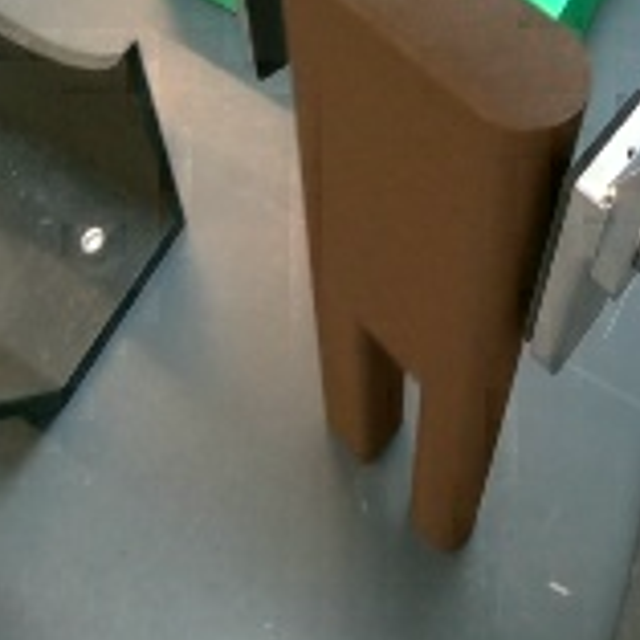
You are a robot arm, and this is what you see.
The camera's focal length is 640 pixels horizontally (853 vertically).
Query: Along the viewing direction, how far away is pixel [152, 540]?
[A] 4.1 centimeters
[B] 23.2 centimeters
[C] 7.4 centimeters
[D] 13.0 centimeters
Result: [B]
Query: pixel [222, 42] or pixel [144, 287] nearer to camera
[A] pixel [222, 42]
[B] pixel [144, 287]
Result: [B]
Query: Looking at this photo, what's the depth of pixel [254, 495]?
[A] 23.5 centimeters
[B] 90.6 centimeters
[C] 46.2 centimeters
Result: [A]
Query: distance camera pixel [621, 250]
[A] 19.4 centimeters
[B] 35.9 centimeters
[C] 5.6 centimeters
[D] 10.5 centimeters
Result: [D]
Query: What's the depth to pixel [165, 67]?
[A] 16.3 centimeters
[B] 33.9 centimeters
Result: [B]
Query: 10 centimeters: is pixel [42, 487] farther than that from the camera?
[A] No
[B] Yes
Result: [B]
